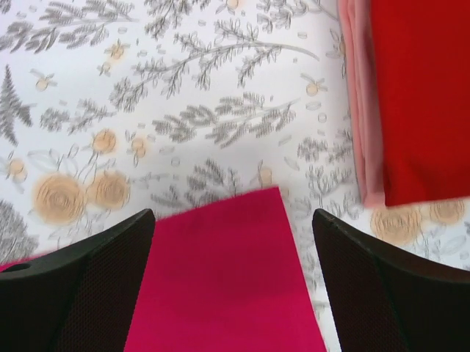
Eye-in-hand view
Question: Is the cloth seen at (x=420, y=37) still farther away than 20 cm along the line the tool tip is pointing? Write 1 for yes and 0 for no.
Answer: 0

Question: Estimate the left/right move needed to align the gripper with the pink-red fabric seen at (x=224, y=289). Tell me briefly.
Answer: Just about 0.7 cm to the left.

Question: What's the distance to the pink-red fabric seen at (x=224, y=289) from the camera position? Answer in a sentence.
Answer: That's 22.4 cm.

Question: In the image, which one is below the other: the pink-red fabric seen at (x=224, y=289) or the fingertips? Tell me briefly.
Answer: The pink-red fabric seen at (x=224, y=289) appears below the fingertips in the image.

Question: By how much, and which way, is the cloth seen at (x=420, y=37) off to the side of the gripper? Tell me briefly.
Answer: Approximately 10.8 cm to the right.

